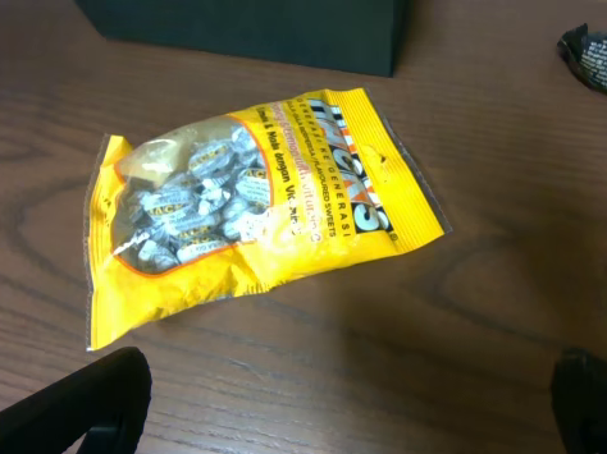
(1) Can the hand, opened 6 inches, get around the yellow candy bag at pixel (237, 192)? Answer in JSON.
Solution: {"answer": true}
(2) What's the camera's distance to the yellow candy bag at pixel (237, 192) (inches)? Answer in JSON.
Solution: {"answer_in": 7.5}
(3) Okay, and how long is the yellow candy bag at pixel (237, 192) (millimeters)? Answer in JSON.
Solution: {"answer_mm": 164}
